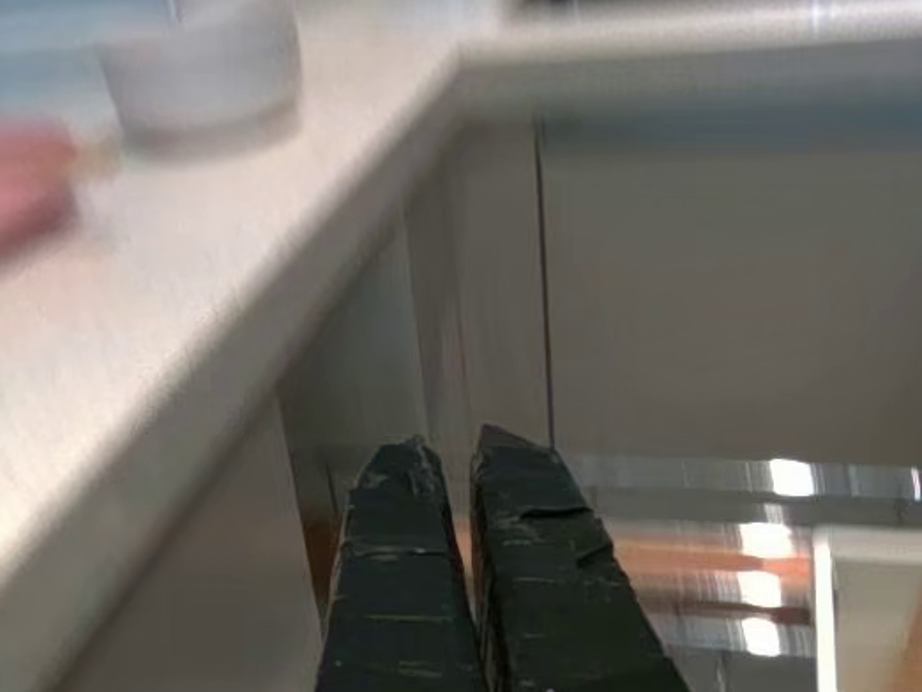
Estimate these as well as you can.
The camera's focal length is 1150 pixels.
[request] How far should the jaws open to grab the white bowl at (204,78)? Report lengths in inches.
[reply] 2.2 inches
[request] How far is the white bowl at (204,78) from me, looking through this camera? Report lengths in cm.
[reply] 59.7 centimetres
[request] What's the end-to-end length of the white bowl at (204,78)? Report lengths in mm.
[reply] 102 millimetres
